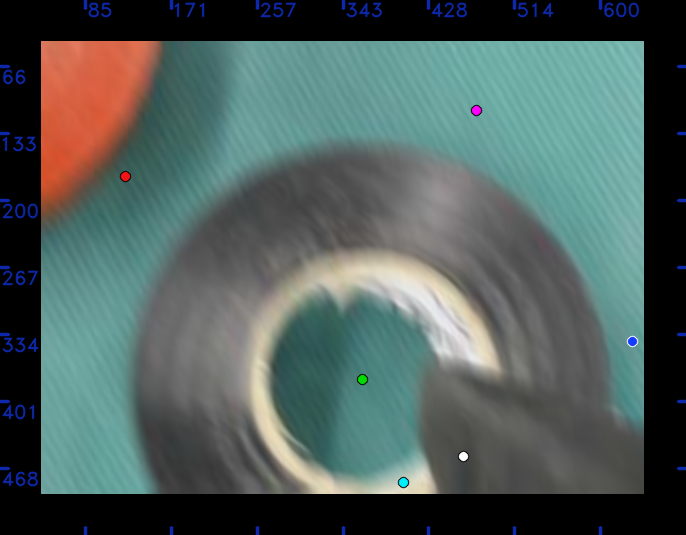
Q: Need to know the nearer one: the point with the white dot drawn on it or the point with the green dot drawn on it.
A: The point with the white dot drawn on it is closest.
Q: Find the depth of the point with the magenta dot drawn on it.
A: The depth is 23.1 centimetres.
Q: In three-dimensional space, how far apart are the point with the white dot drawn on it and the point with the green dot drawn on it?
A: About 8.0 centimetres.
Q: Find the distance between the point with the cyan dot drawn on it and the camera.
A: The camera is 20.0 centimetres from the point with the cyan dot drawn on it.
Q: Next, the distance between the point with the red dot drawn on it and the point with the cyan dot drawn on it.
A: It comes to 6.5 centimetres.
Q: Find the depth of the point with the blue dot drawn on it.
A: Roughly 22.9 centimetres.
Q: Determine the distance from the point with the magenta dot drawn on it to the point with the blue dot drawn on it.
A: They're about 4.5 centimetres apart.
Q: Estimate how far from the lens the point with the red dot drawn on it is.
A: That's 21.8 centimetres.
